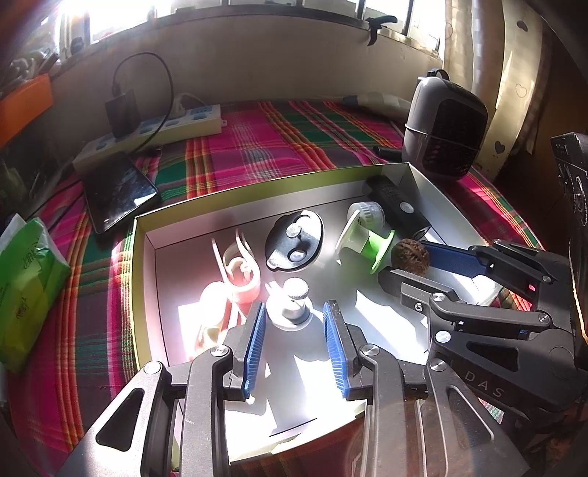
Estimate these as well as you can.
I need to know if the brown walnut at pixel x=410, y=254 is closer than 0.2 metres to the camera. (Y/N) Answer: Y
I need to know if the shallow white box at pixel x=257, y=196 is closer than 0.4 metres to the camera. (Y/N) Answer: Y
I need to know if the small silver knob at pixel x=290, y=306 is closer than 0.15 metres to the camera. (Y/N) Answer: Y
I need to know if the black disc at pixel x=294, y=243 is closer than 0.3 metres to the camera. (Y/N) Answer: Y
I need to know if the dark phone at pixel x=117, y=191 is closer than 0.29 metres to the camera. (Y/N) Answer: Y
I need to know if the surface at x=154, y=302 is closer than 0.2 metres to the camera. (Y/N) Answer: Y
